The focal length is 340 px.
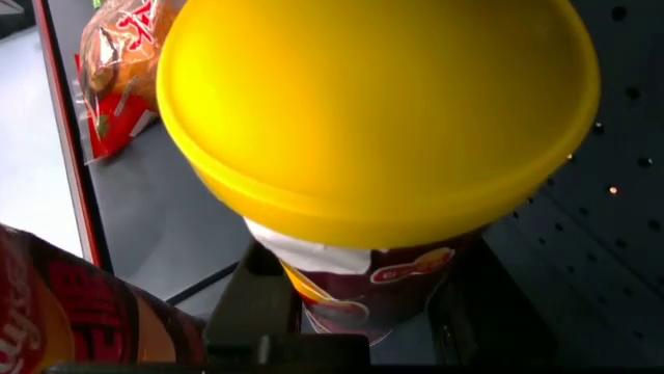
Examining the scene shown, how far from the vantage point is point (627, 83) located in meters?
0.155

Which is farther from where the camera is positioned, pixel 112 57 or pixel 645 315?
pixel 112 57

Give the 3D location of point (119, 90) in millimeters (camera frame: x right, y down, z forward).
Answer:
(-192, -89, 312)

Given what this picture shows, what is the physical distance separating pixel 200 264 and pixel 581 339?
0.270 m

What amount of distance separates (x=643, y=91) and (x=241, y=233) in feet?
0.848

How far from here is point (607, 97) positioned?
0.165 meters

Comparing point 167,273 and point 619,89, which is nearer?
point 619,89

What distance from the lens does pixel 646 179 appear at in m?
0.168

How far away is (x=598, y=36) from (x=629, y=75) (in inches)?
0.87

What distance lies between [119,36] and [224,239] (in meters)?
0.200

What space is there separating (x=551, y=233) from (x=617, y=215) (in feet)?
0.154

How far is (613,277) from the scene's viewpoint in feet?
0.685

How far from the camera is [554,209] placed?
222 mm

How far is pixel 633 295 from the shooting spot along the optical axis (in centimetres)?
20.3

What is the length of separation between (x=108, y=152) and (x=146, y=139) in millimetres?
35

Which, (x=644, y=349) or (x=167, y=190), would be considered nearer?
(x=644, y=349)

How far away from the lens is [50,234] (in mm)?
297

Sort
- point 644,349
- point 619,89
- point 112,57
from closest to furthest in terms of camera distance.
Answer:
1. point 619,89
2. point 644,349
3. point 112,57

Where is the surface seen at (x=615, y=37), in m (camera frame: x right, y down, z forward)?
(0.126, -0.066, 0.151)

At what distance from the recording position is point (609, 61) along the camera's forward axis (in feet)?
0.516

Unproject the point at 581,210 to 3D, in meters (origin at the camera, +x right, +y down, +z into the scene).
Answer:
(0.153, 0.013, 0.208)

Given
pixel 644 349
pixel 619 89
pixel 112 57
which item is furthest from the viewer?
pixel 112 57

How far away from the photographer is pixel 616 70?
0.156 meters
